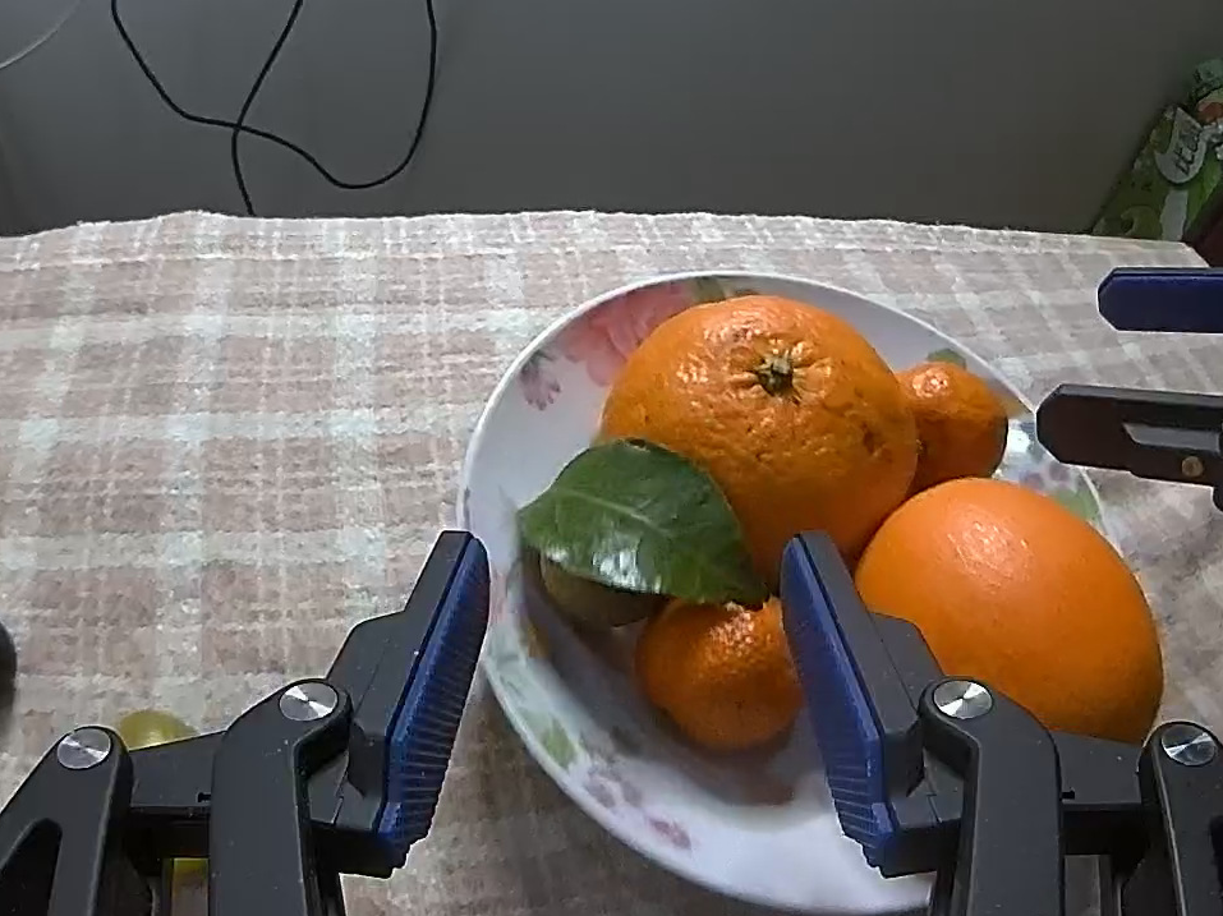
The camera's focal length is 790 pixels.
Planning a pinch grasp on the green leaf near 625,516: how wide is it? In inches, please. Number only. 1.7
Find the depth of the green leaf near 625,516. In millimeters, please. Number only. 150
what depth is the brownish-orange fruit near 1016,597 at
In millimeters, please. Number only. 122
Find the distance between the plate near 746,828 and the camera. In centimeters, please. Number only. 13.1
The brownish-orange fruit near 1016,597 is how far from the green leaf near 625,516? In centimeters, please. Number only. 7.5
